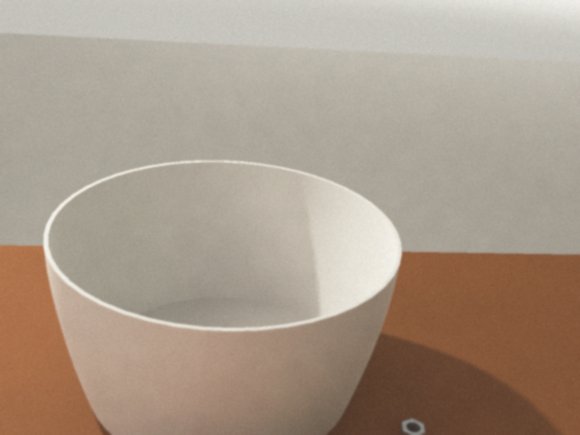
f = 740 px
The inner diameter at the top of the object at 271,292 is 15.1 cm.
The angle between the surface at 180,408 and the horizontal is 80°.
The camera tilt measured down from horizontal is 27°.
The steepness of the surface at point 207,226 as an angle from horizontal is 80°.
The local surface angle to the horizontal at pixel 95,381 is 79°.
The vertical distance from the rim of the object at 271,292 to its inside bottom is 7.7 cm.
